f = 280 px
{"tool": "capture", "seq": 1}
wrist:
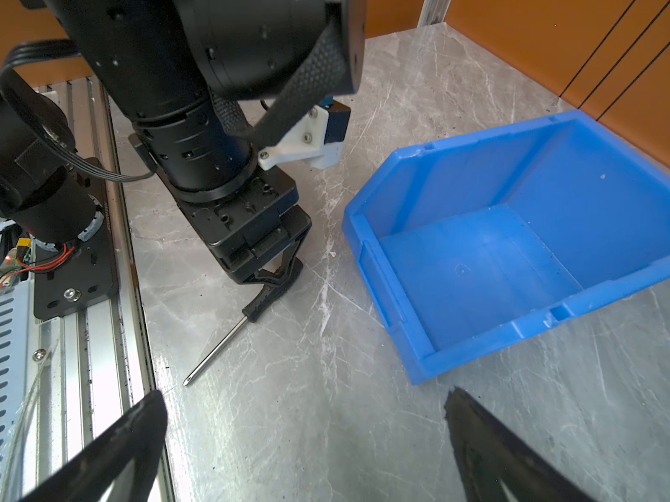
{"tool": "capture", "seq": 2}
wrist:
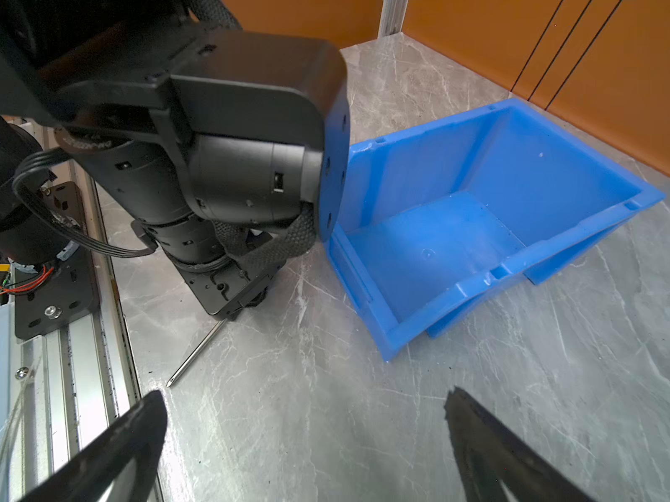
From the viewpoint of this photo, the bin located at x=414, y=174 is 0.32 meters away.
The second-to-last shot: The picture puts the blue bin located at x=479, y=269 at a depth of 0.32 meters.
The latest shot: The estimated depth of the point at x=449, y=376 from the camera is 0.27 meters.
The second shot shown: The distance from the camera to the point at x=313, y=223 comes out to 0.11 meters.
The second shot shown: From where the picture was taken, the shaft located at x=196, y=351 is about 0.25 meters away.
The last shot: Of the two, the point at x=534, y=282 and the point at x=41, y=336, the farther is the point at x=534, y=282.
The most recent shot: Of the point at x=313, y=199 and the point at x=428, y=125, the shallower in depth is the point at x=313, y=199.
